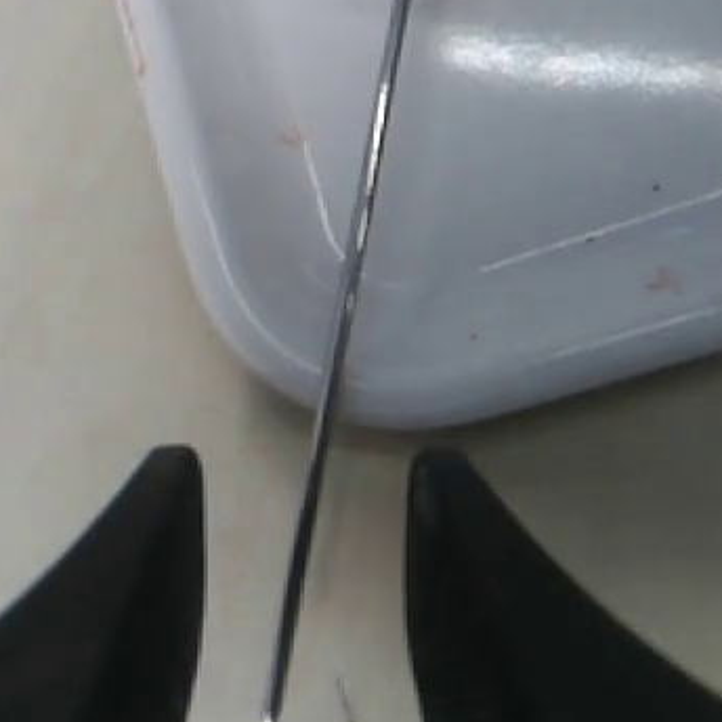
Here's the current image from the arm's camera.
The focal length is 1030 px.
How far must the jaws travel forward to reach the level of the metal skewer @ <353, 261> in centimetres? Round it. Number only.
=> 4
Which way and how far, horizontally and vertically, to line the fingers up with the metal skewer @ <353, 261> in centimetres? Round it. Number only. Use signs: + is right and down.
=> [1, -2]
